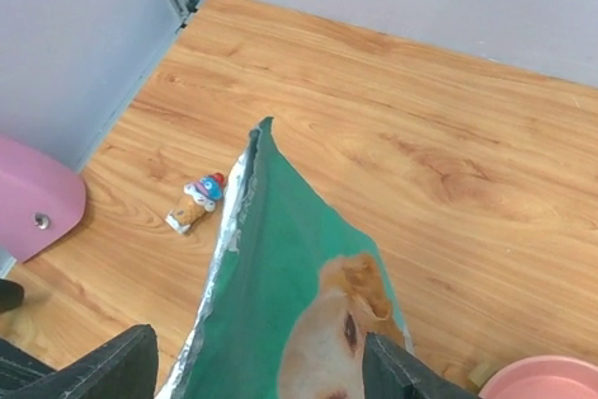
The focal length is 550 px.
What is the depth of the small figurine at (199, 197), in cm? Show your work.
Physical size: about 7.7 cm
Opposite edges: (178, 232), (215, 172)
Size in the image = sqrt((215 - 178)^2 + (232 - 172)^2) = 70 px
Depth = focal length * physical size / size in the image = 550 * 7.7 / 70 = 60.5 cm
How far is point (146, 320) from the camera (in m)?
0.596
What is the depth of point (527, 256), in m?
0.511
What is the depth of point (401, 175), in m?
0.578
